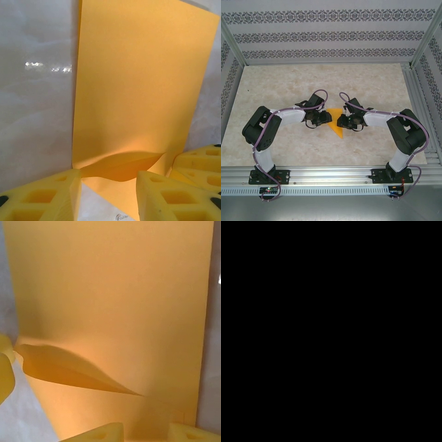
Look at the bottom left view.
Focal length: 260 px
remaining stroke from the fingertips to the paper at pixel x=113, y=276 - 22 mm
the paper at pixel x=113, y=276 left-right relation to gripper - left
